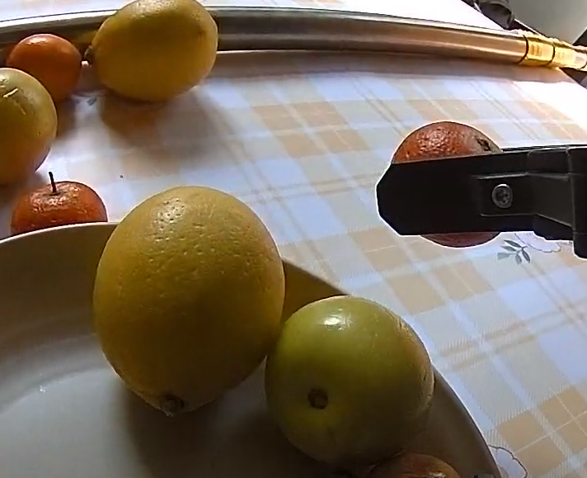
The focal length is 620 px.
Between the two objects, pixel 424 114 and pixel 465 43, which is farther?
pixel 465 43

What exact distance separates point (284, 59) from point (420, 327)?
21.7 centimetres

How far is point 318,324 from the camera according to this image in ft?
0.51

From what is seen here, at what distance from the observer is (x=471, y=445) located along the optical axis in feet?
0.55

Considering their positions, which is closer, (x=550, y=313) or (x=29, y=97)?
(x=29, y=97)

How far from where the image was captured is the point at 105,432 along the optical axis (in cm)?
16.8

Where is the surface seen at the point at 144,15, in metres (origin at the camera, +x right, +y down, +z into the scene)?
(-0.075, -0.109, 0.281)

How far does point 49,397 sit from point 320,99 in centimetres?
23.6

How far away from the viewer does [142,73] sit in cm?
28.6

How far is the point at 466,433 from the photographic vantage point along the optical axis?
16.9 cm

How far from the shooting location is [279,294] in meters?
0.17

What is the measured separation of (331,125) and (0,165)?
0.580 ft

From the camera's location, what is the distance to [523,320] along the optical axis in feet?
0.82

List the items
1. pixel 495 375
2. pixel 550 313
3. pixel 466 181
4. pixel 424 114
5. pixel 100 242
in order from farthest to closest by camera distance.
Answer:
pixel 424 114
pixel 550 313
pixel 495 375
pixel 100 242
pixel 466 181

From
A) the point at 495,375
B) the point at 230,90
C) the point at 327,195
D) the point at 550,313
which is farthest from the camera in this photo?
the point at 230,90

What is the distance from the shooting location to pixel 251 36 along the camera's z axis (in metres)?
0.36

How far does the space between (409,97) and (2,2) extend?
0.961 ft

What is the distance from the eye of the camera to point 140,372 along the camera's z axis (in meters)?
0.15

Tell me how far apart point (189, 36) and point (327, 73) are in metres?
0.12

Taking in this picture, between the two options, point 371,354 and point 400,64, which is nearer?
point 371,354

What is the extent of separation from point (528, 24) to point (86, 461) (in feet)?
4.38

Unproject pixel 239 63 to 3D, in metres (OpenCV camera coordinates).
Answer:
(-0.035, -0.106, 0.363)

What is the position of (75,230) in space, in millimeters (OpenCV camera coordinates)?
(-71, -5, 192)
